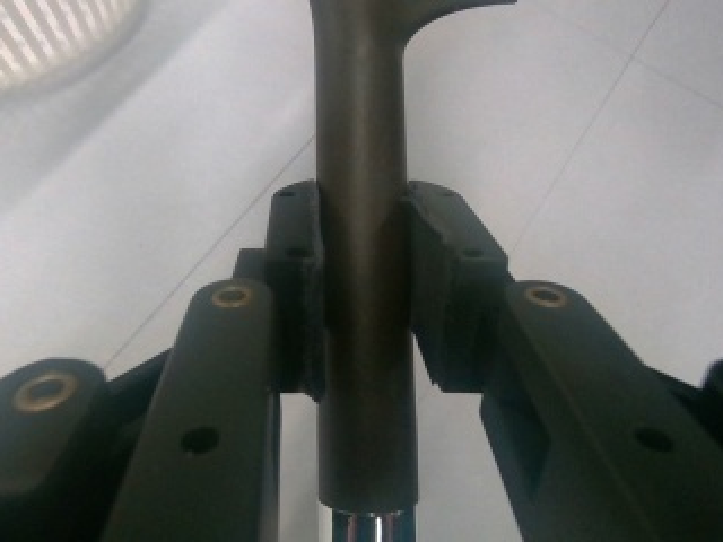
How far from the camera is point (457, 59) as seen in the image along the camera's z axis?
0.227m

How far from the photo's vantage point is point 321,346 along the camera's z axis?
83mm

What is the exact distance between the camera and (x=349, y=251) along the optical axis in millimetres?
90

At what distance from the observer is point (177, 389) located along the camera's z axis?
0.057m

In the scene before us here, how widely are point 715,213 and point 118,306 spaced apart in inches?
9.53

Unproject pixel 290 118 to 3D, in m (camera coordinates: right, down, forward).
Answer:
(-0.030, -0.064, 0.203)

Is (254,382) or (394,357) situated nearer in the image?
(254,382)

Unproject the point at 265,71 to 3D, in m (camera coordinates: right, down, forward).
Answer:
(-0.042, -0.087, 0.210)

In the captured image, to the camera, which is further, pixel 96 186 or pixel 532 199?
pixel 532 199

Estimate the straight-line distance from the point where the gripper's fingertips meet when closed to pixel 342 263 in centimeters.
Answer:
1.7

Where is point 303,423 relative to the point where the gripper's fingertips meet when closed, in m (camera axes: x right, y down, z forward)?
(-0.017, 0.055, 0.054)

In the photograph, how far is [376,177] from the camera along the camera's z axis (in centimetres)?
9.1

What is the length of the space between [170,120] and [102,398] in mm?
162

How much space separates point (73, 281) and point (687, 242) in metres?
0.239

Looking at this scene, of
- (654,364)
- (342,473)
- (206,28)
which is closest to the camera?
(342,473)

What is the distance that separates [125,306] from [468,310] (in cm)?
13.1

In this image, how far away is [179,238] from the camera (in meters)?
0.178

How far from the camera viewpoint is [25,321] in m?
0.160

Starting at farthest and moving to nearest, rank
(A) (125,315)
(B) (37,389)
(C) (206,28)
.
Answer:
(C) (206,28), (A) (125,315), (B) (37,389)

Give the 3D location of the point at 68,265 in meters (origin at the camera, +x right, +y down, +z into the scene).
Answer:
(-0.105, -0.002, 0.169)

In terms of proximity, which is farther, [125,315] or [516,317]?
[125,315]

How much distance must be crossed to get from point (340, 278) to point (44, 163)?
0.155m

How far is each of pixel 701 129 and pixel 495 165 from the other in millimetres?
103

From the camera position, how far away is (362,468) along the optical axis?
0.291 ft

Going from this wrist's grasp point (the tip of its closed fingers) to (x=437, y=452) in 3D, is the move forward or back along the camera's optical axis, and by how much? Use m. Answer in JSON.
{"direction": "forward", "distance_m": 0.057}

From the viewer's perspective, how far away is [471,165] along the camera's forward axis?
0.679ft

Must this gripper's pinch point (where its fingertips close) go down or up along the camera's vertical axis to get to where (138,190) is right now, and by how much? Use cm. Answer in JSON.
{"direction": "up", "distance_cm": 2.6}
